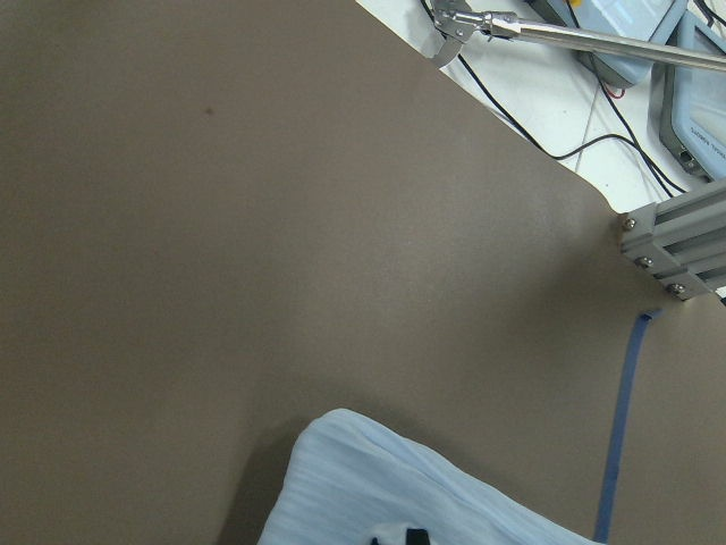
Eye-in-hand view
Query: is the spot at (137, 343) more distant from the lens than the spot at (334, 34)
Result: no
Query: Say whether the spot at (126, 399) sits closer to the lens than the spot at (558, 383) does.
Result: yes
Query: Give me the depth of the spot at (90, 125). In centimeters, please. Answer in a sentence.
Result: The distance from the camera to the spot at (90, 125) is 21.3 cm.
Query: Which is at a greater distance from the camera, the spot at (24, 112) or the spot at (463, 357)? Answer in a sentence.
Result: Comparing the spot at (463, 357) and the spot at (24, 112), the more distant object is the spot at (463, 357).
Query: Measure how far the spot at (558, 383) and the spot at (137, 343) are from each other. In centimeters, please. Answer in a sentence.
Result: The spot at (558, 383) and the spot at (137, 343) are 21.7 cm apart.
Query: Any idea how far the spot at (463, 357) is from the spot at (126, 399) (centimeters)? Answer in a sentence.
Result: The segment joining the spot at (463, 357) and the spot at (126, 399) has a length of 15.6 cm.
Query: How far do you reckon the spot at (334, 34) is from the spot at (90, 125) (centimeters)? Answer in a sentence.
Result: The direct distance between the spot at (334, 34) and the spot at (90, 125) works out to 13.8 cm.
